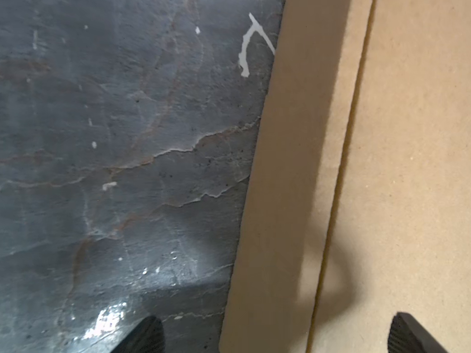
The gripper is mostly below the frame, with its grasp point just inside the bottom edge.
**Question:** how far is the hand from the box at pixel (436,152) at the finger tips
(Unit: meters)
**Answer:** Close to 0.08 m.

